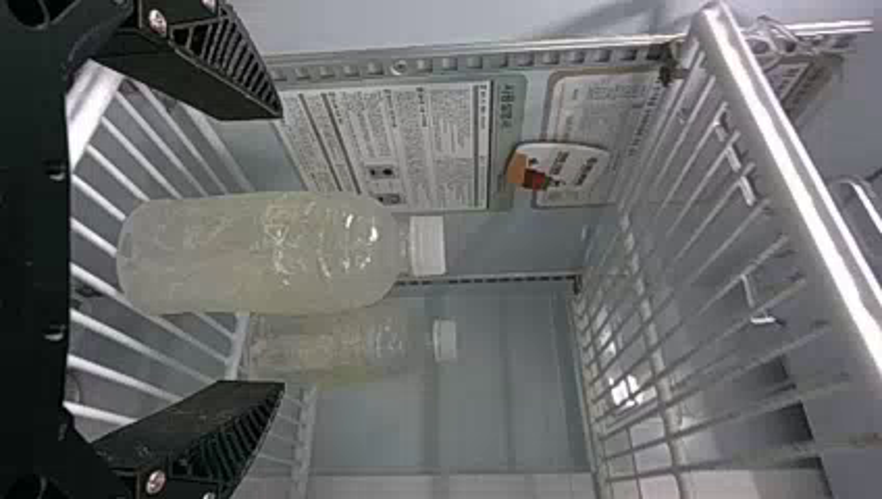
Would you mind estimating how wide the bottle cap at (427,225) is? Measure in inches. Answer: 0.7 in
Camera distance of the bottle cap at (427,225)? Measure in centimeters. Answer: 22.6 cm
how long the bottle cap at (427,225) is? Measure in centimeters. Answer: 3.0 cm
